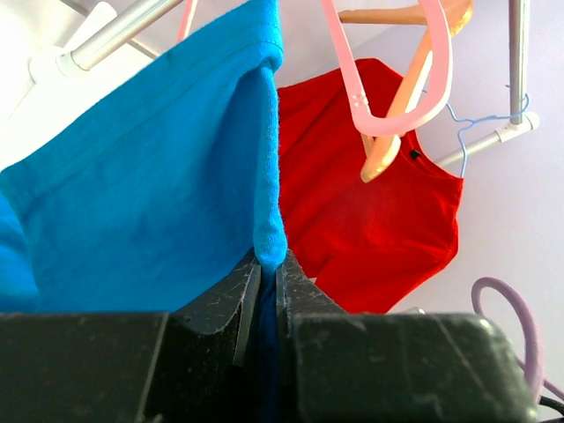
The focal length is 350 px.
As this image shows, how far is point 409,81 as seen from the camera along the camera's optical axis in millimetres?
329

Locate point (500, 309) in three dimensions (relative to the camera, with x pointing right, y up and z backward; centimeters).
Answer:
(37.3, -16.1, -58.8)

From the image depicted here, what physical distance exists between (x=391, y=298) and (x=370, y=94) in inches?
14.16

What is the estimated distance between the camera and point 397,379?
0.03m

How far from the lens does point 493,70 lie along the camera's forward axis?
0.65 metres

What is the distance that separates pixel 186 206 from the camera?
0.520 feet

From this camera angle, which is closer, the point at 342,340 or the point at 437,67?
the point at 342,340

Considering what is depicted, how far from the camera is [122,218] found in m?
0.17

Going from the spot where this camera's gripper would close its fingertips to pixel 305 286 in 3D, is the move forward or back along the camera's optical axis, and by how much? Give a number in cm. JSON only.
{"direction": "back", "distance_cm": 5.2}

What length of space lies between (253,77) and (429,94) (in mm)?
193

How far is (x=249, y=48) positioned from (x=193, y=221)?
78 millimetres

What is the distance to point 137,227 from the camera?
0.17m

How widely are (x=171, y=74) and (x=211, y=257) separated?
3.15 inches

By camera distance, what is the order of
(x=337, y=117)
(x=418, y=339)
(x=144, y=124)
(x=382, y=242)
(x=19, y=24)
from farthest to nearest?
(x=337, y=117)
(x=382, y=242)
(x=19, y=24)
(x=144, y=124)
(x=418, y=339)

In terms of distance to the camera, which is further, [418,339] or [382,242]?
[382,242]

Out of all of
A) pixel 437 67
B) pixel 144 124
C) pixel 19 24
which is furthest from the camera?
pixel 19 24

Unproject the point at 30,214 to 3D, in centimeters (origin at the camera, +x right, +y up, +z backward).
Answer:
(-13.1, 0.1, -17.5)

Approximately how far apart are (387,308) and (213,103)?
48.8 centimetres

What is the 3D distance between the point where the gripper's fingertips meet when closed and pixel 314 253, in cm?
46.1

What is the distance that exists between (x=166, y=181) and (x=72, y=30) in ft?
1.47

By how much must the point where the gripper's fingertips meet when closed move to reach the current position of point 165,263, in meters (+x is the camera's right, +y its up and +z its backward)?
(-0.053, -0.007, -0.020)

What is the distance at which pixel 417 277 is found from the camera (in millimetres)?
542

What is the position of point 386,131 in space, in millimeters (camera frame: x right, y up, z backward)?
(81, 67, -272)

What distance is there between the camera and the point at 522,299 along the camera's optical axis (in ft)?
1.81

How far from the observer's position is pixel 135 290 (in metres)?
0.18

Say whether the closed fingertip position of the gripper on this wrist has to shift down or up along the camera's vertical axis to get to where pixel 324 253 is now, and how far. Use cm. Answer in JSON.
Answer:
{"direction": "down", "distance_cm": 4.7}

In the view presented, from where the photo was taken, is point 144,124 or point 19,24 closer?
point 144,124
